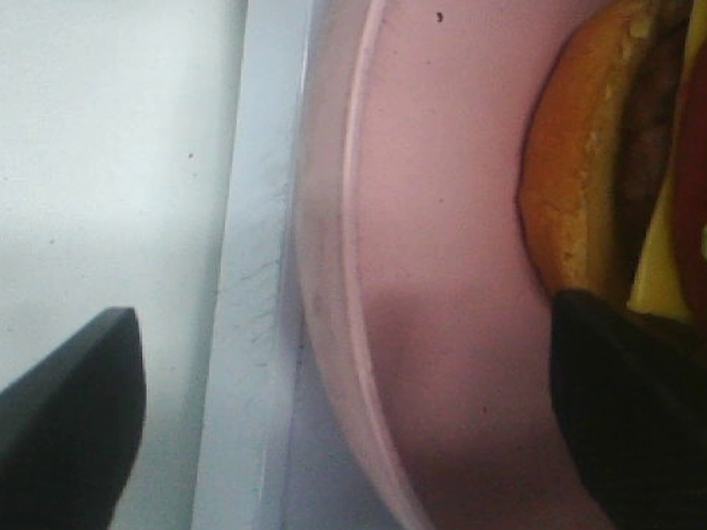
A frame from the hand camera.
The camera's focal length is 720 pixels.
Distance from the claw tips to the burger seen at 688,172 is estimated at 11.9 cm.
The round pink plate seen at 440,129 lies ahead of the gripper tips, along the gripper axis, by 8.4 cm.
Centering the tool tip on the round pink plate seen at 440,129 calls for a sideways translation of 2.9 cm to the right.
